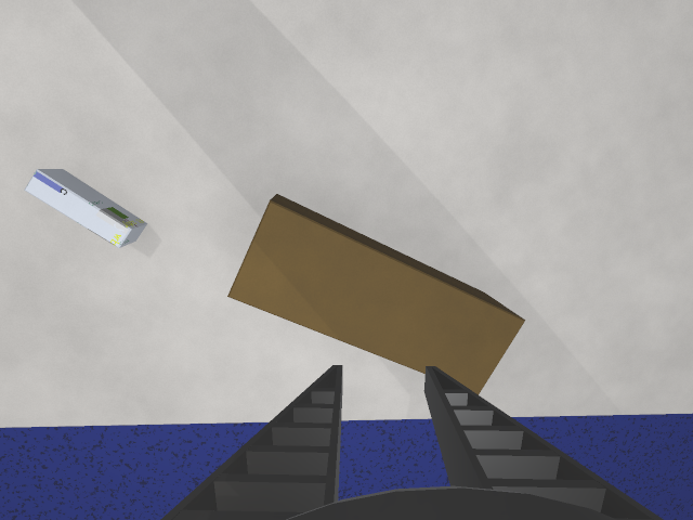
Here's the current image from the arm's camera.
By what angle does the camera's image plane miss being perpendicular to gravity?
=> 16°
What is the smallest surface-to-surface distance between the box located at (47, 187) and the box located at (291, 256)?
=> 0.062 m
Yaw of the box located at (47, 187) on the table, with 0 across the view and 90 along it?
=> 38°
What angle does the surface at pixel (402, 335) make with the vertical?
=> 90°
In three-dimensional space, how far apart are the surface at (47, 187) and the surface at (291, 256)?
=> 0.131 m
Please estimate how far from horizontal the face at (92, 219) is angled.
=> 0°
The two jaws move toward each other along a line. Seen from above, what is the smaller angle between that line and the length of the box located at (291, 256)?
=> 26°
